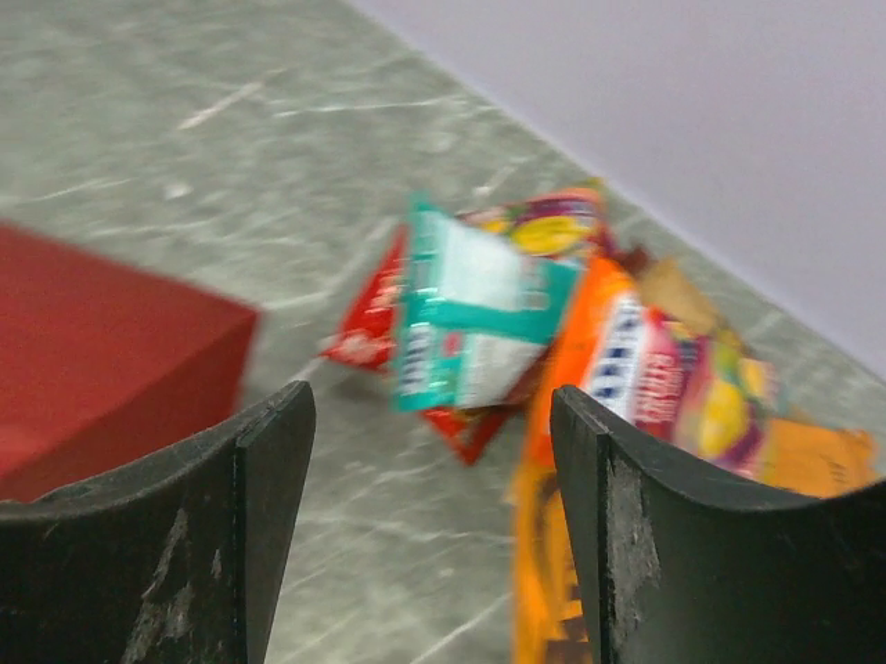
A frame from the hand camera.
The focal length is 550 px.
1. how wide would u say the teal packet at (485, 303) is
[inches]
Somewhere near 3.9 inches.
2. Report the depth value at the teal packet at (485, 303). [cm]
The camera is 35.0 centimeters from the teal packet at (485, 303).
